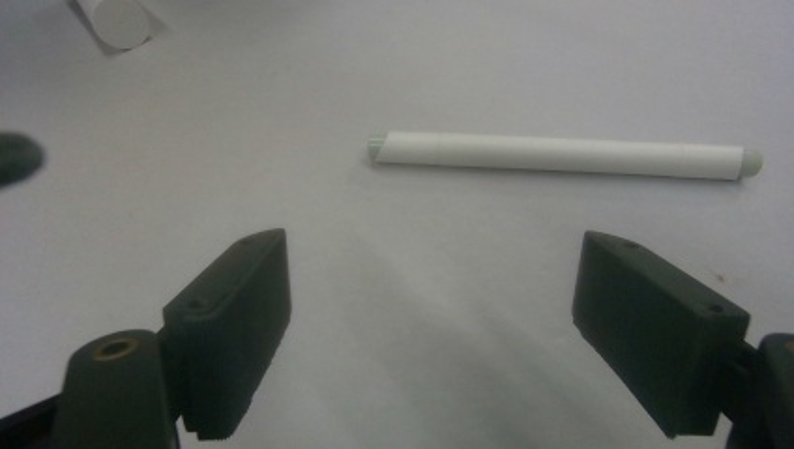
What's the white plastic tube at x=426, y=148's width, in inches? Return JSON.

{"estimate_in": 0.5}

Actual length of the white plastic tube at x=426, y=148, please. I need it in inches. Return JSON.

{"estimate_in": 5.7}

